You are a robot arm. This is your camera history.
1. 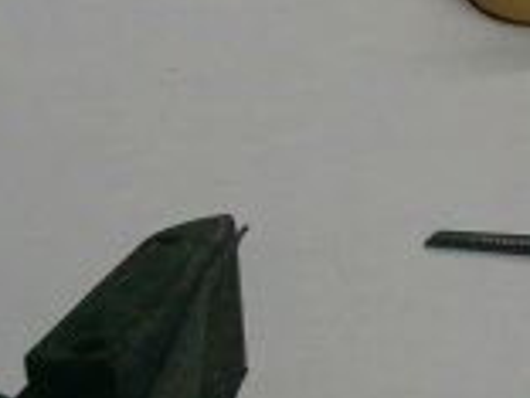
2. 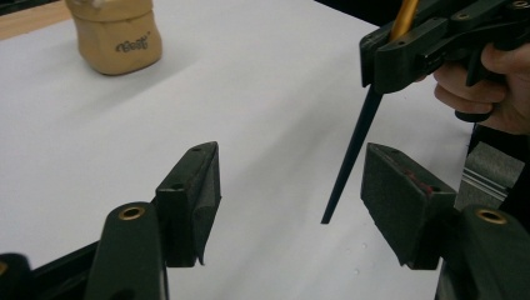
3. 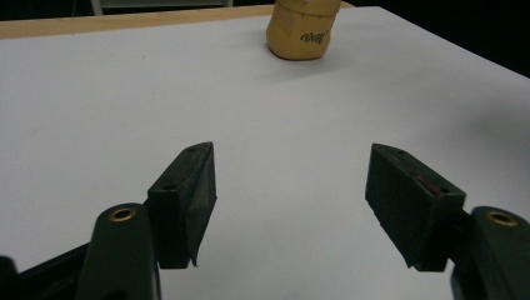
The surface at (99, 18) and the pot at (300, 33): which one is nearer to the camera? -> pot at (300, 33)
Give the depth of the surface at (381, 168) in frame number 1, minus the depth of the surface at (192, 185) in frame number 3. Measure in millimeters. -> 192
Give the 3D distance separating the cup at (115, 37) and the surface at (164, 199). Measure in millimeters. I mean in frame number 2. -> 262
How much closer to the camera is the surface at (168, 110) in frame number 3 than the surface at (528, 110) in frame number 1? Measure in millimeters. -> 59
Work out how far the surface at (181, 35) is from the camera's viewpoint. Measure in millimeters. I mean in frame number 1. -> 320
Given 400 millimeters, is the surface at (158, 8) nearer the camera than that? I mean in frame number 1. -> Yep
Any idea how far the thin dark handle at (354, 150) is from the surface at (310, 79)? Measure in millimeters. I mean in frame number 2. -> 205
